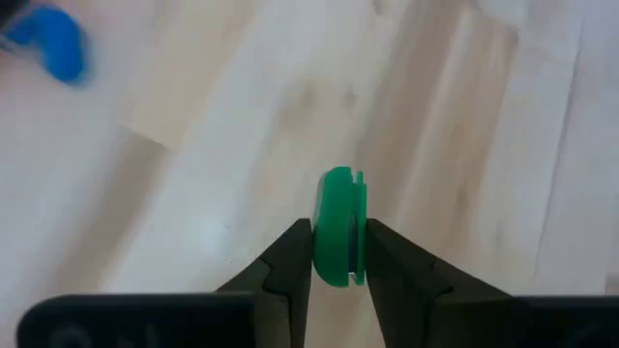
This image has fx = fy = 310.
The point at <546, 70> has a depth from the camera of 215 millimetres.
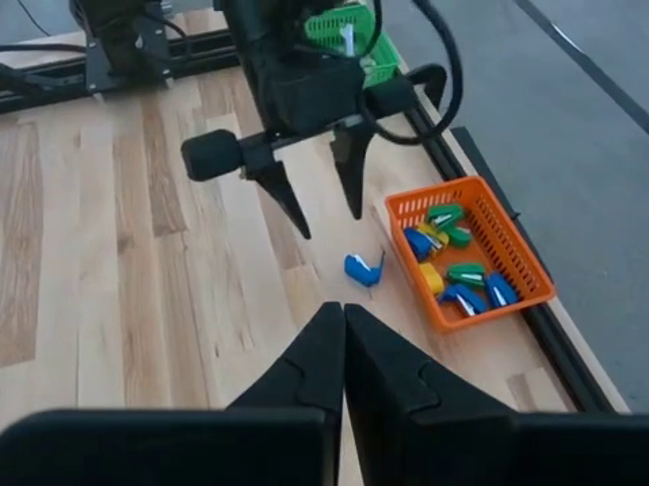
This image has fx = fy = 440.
The point at <184, 84> has a depth from the camera of 659 millimetres.
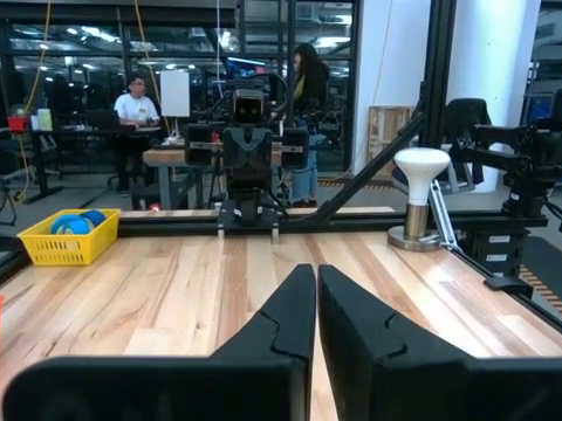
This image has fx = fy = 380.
The point at <108, 25> has a depth from the camera of 4264 millimetres.
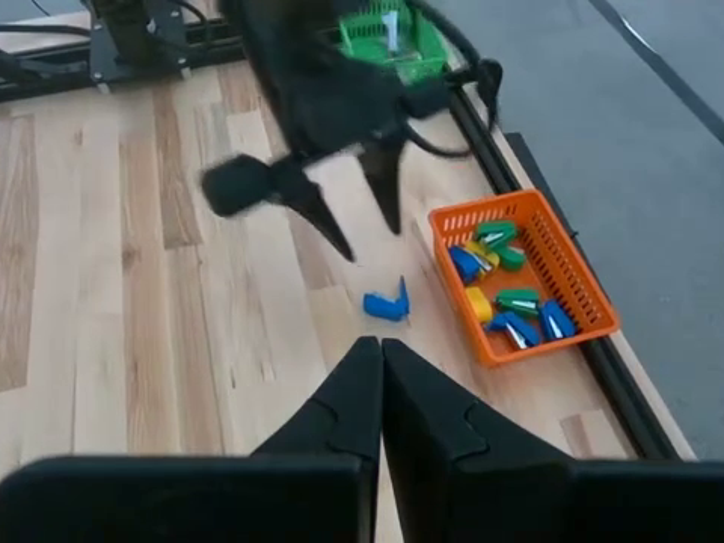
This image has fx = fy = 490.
The point at <509, 73> has a depth from the camera of 1992 millimetres.
